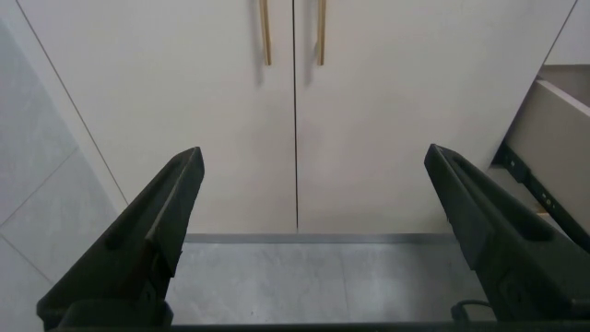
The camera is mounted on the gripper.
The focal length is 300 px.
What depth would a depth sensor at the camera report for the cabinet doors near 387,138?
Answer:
Roughly 58.7 centimeters from the viewpoint.
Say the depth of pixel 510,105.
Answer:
Looks like 53.2 centimeters.
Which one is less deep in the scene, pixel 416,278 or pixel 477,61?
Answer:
Pixel 477,61.
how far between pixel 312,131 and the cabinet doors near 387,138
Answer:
Just about 15.0 centimeters.
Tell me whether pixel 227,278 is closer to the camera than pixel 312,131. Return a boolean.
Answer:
False
